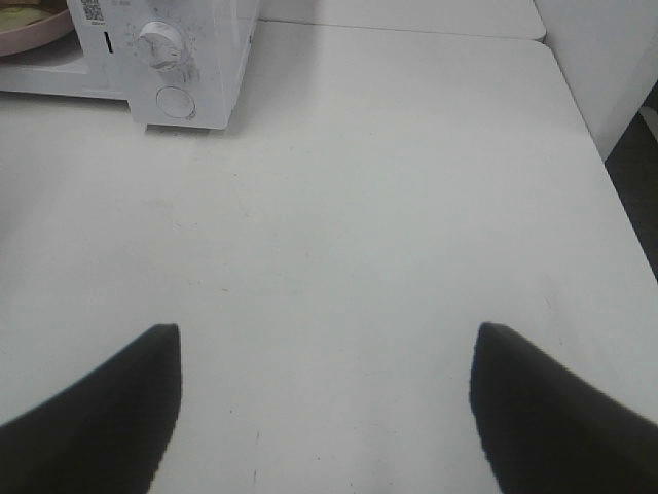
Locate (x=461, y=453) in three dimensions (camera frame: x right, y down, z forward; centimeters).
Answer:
(8.8, 15.0, 34.3)

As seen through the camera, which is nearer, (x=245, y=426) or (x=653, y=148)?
(x=245, y=426)

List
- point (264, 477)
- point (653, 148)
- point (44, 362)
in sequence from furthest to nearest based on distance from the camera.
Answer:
1. point (653, 148)
2. point (44, 362)
3. point (264, 477)

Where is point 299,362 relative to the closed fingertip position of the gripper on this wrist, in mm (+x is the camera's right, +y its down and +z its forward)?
(-22, 68, 257)

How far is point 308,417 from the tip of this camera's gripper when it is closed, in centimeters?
25.2

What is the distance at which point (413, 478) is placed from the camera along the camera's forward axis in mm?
332

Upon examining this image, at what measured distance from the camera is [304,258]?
0.44m

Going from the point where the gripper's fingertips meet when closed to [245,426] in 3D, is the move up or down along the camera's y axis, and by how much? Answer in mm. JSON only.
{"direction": "down", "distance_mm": 102}

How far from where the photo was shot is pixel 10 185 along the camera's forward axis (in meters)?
0.47

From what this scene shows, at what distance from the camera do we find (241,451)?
0.34m

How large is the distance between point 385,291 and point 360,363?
67mm

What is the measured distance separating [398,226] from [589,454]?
0.39 meters

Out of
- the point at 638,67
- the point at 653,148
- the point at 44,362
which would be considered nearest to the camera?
the point at 44,362

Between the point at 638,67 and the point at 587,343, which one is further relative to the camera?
the point at 638,67

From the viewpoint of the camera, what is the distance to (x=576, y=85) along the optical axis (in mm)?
613

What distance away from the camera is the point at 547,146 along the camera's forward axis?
553 millimetres

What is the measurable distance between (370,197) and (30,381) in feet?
1.01

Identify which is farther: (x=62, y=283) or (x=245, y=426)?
(x=62, y=283)

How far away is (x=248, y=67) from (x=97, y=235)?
0.918ft

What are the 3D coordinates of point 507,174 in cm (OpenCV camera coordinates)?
(18.0, -5.3, 52.1)

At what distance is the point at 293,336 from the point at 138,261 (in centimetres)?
14.6

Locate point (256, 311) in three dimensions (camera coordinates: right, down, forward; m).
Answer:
(-0.057, 0.066, 0.403)

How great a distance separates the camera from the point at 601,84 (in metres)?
0.56

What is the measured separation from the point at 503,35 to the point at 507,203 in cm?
31.4

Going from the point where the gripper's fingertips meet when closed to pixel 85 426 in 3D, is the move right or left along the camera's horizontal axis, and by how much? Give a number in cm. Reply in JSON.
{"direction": "left", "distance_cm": 3.5}

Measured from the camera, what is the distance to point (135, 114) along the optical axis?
1.656 feet

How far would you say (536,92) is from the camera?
618 mm
